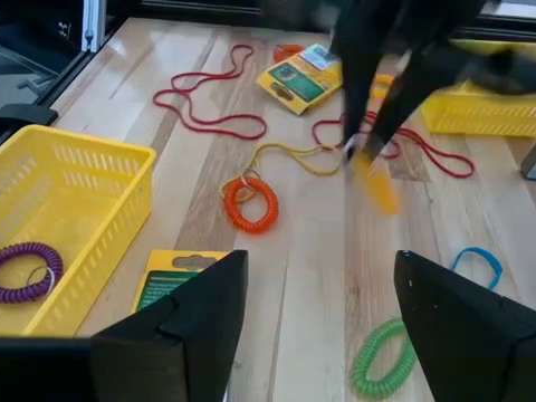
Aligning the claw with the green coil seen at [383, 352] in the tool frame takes 53 mm to the right and 121 mm down.
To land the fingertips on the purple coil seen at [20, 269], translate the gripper 205 mm to the left, 82 mm down and 131 mm forward.
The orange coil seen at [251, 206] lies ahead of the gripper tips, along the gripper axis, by 197 mm.
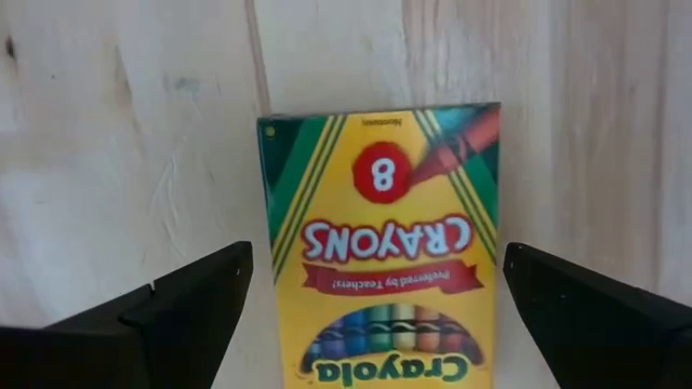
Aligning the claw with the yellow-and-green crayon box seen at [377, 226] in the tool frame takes 2 mm to the left and 12 mm up.
